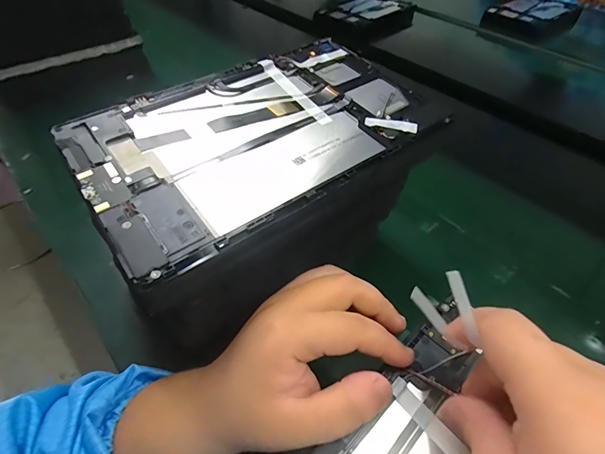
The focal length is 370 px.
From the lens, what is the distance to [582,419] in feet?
0.36

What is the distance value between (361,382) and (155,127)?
204mm

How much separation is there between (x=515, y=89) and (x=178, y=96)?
4.854ft

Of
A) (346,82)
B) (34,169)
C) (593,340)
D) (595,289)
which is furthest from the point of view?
(34,169)

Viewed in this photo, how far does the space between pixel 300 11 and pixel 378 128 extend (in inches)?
51.90

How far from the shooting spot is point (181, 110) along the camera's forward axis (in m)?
0.26

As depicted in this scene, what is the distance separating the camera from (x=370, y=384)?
0.569 ft

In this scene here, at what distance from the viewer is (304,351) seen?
17.8 centimetres

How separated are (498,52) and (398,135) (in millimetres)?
1407

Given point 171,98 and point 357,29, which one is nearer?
point 171,98

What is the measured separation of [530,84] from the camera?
1356 millimetres

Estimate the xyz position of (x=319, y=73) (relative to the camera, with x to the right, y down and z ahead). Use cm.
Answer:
(1.4, -12.4, 29.8)

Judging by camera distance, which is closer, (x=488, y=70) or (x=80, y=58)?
(x=80, y=58)

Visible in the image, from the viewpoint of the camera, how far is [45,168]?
1.922 feet

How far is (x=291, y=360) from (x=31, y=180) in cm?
61.1

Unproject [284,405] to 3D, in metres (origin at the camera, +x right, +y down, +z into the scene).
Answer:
(-0.008, 0.083, 0.171)

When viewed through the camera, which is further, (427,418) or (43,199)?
(43,199)

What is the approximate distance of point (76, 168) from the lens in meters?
0.21

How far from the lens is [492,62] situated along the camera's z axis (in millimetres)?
1404

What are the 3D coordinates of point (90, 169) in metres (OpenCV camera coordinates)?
(-0.123, -0.034, 0.214)

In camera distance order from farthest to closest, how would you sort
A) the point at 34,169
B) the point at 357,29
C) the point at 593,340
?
the point at 357,29 > the point at 34,169 > the point at 593,340

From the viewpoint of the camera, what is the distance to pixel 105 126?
238mm

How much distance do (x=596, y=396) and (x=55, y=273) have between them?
148.3 centimetres
